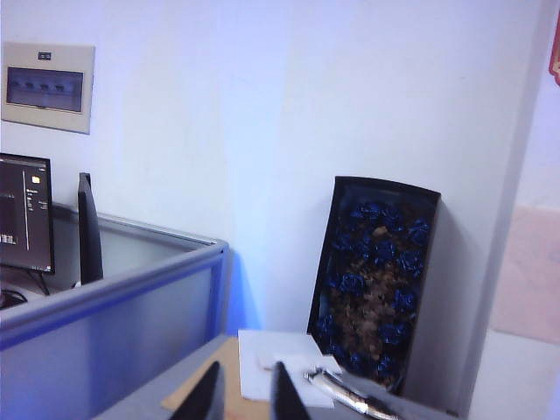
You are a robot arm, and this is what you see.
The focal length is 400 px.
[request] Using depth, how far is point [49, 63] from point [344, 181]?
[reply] 109.3 cm.
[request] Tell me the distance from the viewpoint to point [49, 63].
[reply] 132.1 cm.
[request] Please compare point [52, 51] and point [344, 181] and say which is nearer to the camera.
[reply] Point [344, 181].
